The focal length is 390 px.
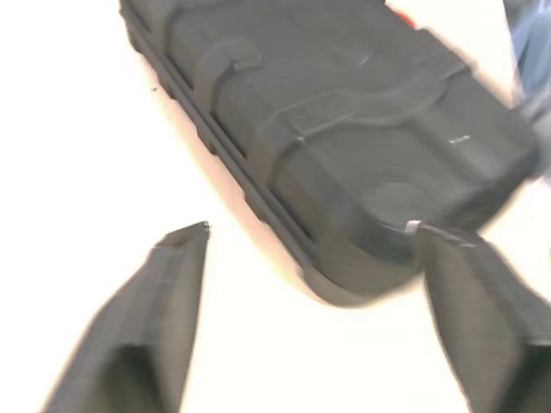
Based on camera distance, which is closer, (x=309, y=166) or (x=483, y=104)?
(x=309, y=166)

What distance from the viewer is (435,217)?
137 mm

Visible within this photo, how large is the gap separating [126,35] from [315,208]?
0.633ft

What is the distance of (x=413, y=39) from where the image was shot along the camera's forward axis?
0.679ft

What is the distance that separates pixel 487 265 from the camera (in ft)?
0.24

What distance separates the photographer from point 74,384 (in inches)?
2.89

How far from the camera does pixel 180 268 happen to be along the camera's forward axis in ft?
0.26

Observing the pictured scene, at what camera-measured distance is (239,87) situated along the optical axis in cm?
17.2

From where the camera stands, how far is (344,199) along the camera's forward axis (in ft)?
0.46

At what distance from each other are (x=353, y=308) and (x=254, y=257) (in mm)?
52

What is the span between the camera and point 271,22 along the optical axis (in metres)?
0.20

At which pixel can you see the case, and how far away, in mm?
[331,125], 159 mm

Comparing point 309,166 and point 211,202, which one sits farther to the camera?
point 211,202

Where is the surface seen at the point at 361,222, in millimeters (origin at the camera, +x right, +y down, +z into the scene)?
(30, 6, 136)

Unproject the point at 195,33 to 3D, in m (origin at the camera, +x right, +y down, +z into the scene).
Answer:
(-0.038, -0.084, 0.189)

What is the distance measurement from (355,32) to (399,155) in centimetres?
8.7
